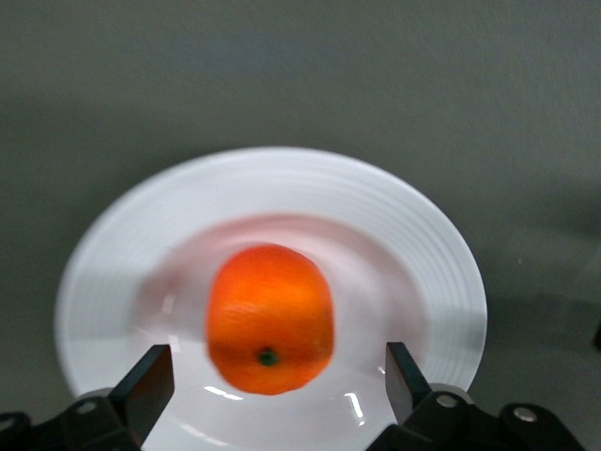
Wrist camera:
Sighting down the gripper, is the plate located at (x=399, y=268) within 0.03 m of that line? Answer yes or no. No
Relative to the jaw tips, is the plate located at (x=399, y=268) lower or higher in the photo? Higher
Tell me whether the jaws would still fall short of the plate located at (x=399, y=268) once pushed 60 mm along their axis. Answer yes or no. No
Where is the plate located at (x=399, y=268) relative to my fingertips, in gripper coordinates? Right by 6.0 cm, up by 4.0 cm, forward by 2.6 cm
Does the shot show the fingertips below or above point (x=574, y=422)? Above
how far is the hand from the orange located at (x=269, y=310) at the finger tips 3.3 cm
